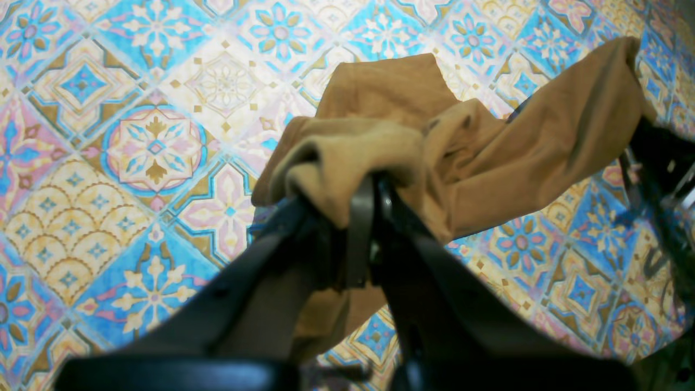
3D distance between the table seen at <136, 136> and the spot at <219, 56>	4.4 inches
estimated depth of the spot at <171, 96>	11.1 inches
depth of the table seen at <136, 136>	10.6 inches
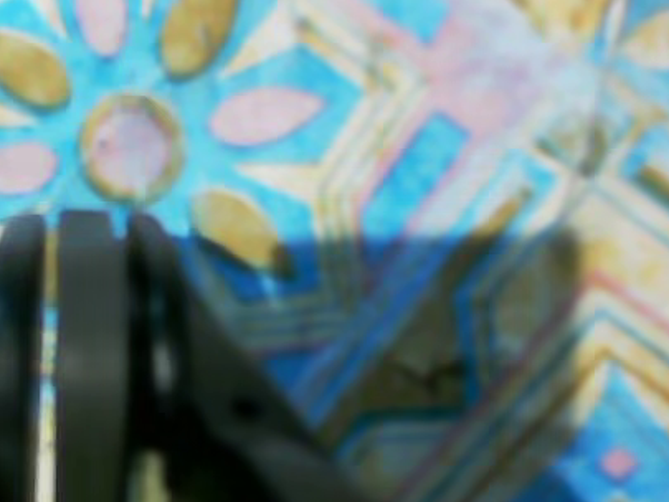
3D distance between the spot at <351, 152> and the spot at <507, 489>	2.1 inches
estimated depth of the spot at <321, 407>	5.6 inches
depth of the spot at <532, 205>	5.3 inches
